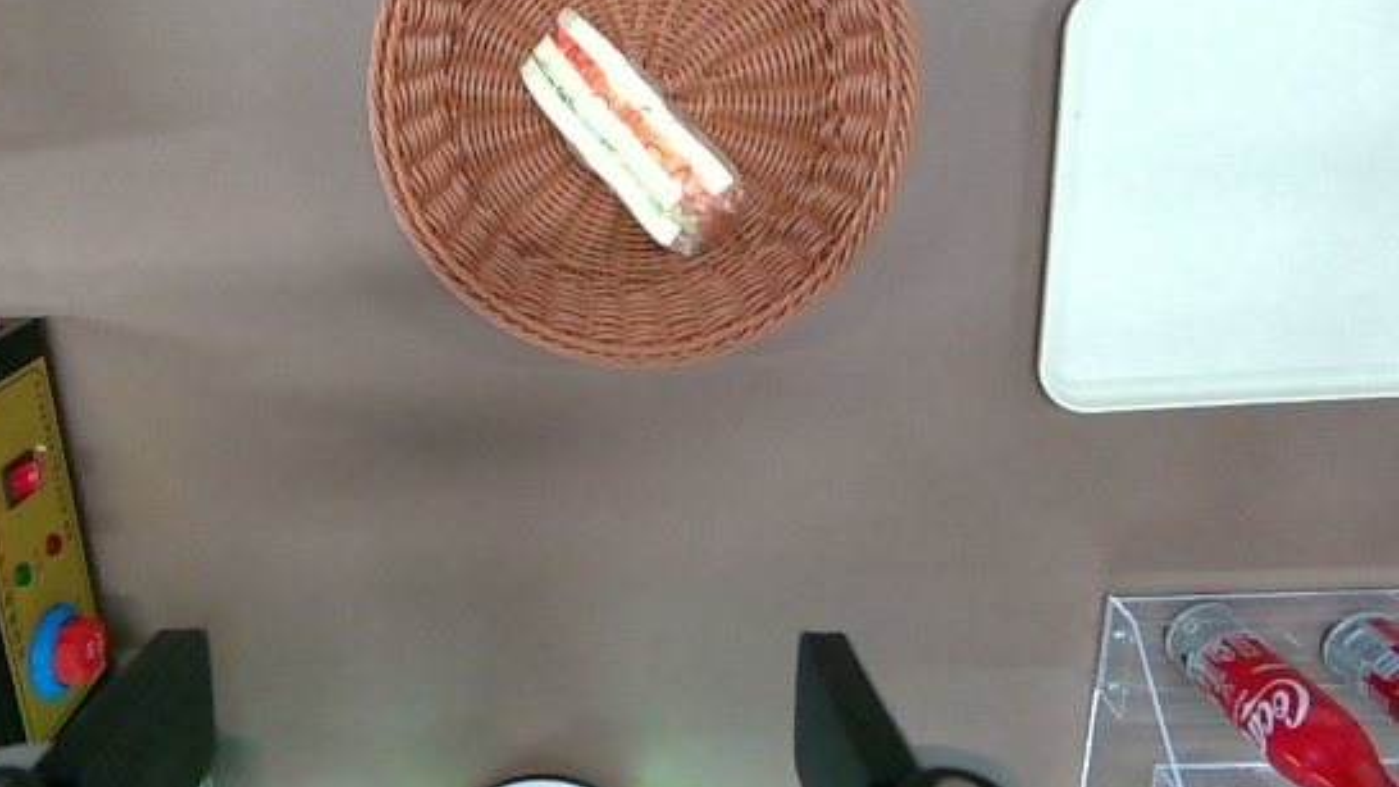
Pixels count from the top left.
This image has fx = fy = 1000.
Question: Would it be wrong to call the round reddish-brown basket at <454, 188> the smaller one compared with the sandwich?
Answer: yes

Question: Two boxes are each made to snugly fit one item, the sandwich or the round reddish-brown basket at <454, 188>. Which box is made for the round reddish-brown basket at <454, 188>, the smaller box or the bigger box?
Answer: the bigger box

